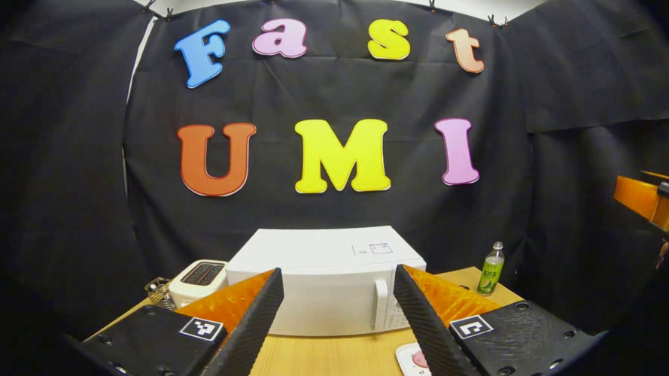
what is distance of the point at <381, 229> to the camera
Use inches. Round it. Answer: The camera is separated from the point at <381, 229> by 26 in.
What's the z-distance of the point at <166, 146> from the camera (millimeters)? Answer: The point at <166, 146> lies at roughly 718 mm from the camera.
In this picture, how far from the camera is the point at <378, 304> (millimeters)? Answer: The depth of the point at <378, 304> is 427 mm.
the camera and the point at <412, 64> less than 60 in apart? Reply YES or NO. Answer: YES.
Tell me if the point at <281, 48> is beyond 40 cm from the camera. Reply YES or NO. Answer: YES.
